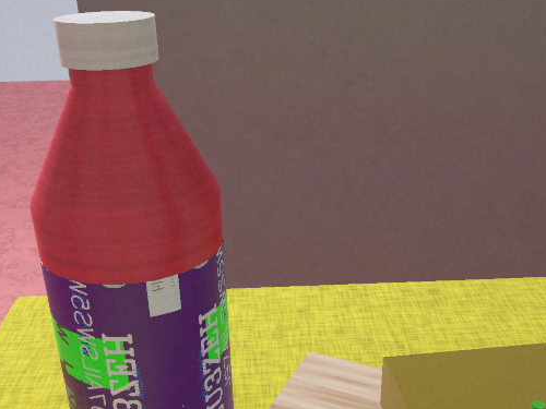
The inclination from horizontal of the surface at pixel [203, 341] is 90 degrees.
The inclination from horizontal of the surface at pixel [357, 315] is 0 degrees.
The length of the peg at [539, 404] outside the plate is 2 centimeters.
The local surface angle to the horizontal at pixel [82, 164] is 63 degrees.
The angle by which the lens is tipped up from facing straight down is 68 degrees.
